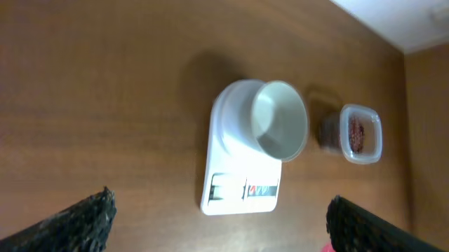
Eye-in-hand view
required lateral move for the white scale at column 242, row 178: right
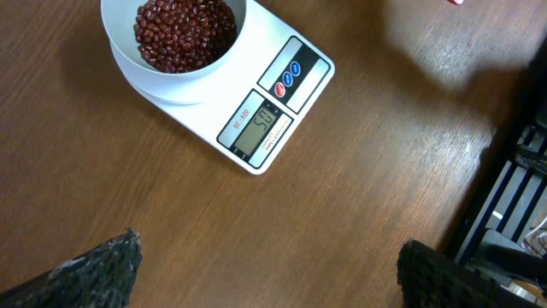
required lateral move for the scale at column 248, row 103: left
